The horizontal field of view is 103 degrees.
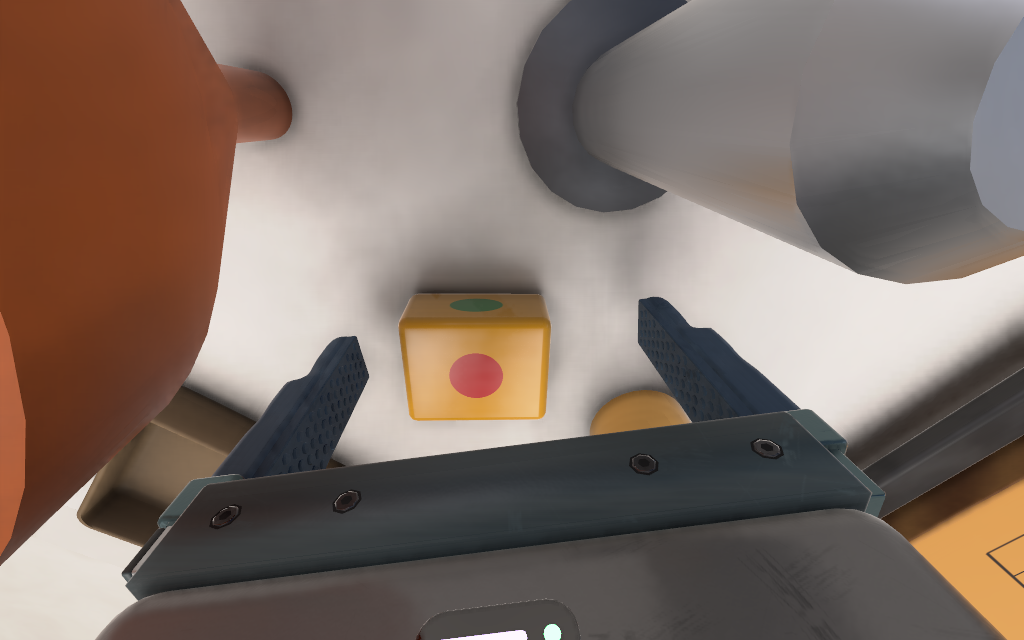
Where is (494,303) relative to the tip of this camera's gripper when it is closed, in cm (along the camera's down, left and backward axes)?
(-1.4, 0.3, -0.5)

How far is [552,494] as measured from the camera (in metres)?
0.07

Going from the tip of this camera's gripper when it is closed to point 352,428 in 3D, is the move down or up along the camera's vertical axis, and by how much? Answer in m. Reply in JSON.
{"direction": "down", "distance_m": 0.049}

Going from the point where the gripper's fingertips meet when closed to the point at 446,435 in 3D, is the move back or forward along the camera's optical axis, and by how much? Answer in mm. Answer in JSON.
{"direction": "forward", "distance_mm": 54}

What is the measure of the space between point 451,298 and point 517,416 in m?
0.06

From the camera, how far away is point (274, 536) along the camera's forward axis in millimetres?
64

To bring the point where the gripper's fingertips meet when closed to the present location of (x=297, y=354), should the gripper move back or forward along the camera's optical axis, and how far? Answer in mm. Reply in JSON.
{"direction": "forward", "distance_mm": 29}

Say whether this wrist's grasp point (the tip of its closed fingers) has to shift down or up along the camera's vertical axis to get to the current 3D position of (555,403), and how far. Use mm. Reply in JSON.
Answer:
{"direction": "down", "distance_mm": 36}

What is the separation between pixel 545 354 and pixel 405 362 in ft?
0.18

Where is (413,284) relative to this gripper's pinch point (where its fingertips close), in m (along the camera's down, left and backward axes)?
(-0.023, 0.039, -0.015)

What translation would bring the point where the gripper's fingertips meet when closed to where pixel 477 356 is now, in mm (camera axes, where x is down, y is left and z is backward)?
(7, 9, 3)

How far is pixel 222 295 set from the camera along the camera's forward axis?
7.00 inches

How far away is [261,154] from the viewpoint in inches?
6.03

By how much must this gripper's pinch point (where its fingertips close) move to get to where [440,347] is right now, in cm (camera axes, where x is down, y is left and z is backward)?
(0.3, 2.3, 0.5)

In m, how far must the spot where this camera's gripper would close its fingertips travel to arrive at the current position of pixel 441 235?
0.05

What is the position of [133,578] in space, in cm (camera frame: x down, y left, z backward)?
(3.8, 5.6, -6.0)

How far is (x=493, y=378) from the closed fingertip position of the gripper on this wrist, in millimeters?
17

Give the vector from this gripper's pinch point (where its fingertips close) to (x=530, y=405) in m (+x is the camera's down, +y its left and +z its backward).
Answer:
(0.029, -0.013, -0.009)

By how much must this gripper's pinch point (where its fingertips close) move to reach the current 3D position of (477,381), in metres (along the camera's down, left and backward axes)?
(0.018, 0.009, -0.003)

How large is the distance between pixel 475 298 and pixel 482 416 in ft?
0.17
